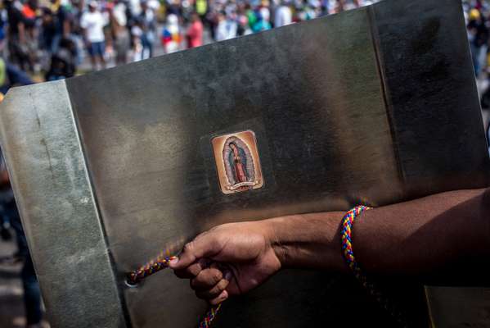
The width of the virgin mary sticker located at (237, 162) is 0.05 m.
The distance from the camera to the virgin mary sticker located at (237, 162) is 0.92 m.
